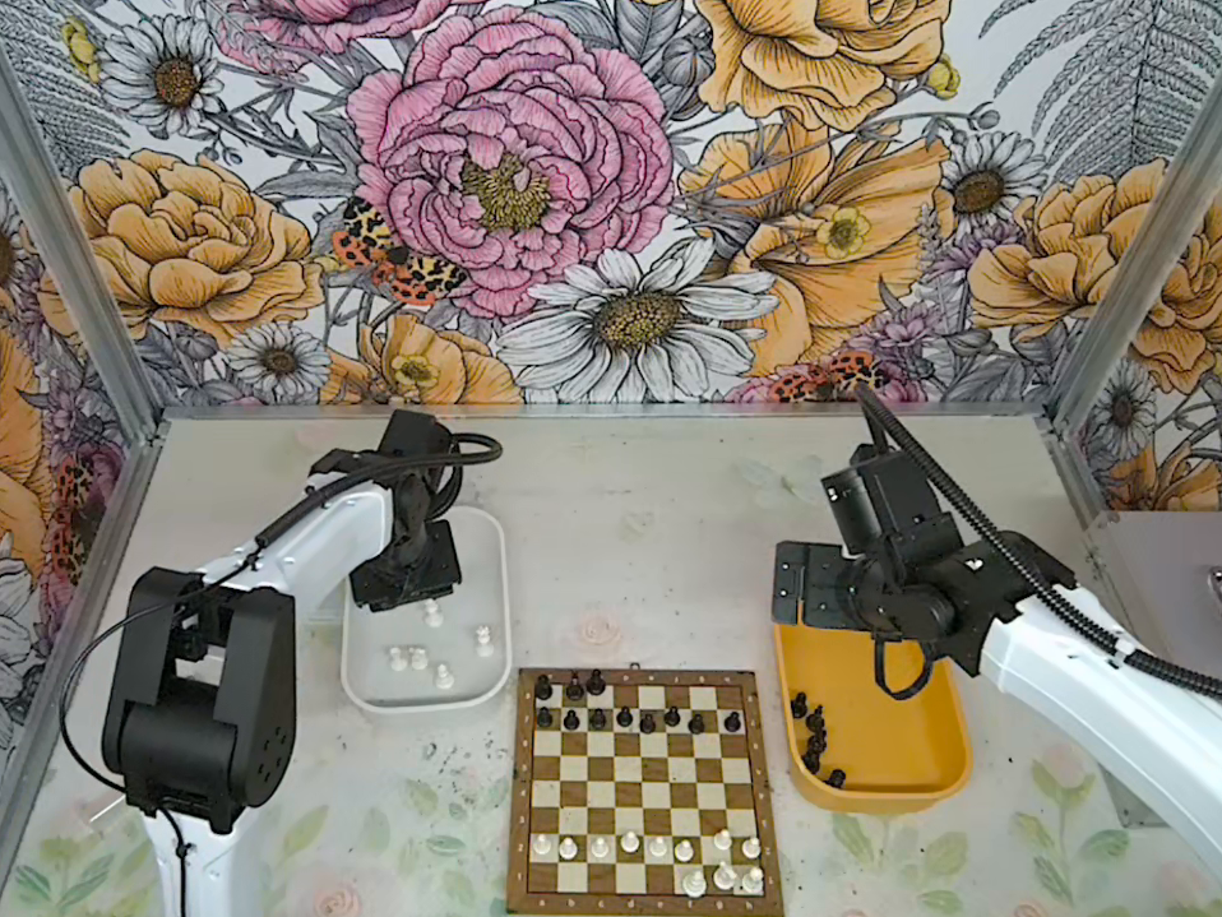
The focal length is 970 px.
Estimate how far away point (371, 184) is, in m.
1.05
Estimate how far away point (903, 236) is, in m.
1.10
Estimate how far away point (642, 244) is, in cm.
110.3
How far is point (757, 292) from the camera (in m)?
1.16
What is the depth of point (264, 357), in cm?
123.2
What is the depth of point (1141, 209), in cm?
107.2
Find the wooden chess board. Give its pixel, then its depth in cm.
(607, 758), 92.3 cm
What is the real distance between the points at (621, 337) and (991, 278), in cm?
44.3
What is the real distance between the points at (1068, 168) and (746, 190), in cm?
34.2
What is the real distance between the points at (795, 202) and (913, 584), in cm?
60.2
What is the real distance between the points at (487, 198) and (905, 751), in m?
0.72
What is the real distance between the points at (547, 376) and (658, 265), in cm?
21.5
